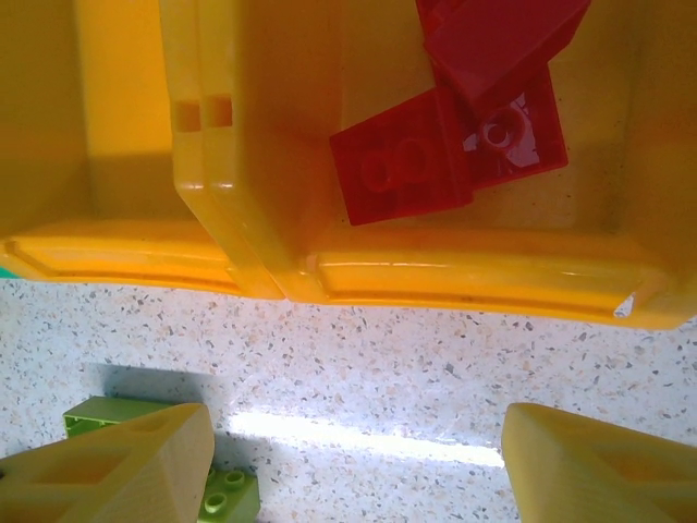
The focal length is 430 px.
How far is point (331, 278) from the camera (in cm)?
13.3
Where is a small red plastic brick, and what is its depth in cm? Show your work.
Position in the image: (400, 160)
Edge pixels: (389, 109), (416, 215)
Apparent size = √((416 - 389)² + (215 - 109)²) = 109 px
Real size ≈ 3.2 cm
Depth = focal length × real size / apparent size = 430 × 3.2 / 109 = 12.6 cm
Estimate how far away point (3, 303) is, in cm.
23.2
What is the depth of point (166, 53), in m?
0.096
